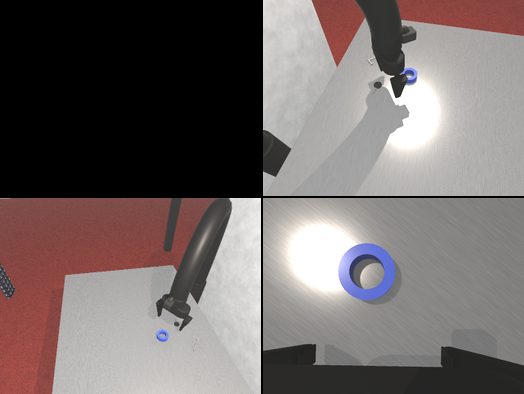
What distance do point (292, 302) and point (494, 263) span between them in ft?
0.696

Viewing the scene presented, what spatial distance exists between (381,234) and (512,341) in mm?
177

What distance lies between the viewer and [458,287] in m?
0.179

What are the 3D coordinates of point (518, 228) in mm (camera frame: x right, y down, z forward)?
(133, -72, 182)

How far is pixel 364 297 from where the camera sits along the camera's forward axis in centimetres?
15.5

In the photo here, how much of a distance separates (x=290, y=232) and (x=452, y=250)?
166 millimetres

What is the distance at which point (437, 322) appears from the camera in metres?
0.177

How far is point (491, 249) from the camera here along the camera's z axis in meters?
0.180

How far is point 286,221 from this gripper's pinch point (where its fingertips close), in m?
0.159

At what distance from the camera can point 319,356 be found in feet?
0.564

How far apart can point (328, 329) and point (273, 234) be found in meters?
0.110

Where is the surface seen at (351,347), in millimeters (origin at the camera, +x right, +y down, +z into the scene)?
(-43, 52, 173)

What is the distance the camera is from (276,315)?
6.71 inches

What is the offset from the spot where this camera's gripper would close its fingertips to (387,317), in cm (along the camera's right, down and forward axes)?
(0.7, -3.0, 2.5)

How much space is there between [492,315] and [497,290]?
2.6 centimetres

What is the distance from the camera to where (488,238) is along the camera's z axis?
180mm

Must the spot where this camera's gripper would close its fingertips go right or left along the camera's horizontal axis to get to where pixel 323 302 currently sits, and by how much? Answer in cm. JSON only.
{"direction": "left", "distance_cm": 5.8}

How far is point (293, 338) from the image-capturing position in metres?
0.171

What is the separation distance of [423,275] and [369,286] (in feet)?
0.189

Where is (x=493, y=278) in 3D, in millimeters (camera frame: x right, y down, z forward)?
(105, -18, 180)

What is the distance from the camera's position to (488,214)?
0.593 feet
